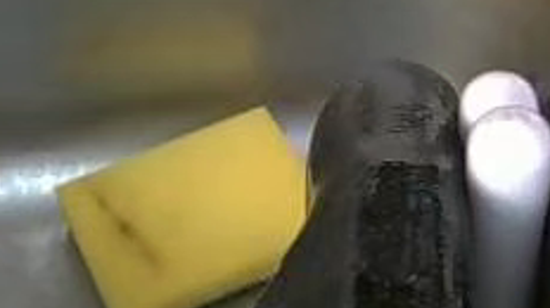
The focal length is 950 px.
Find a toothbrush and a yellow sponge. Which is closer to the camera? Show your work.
Toothbrush: at (508, 140), depth ≈ 7.8 cm
Yellow sponge: at (193, 221), depth ≈ 37.4 cm
Comparison: 7.8 < 37.4
Closer: toothbrush
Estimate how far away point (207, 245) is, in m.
0.37
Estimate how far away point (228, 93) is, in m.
0.41
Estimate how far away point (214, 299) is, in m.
0.37
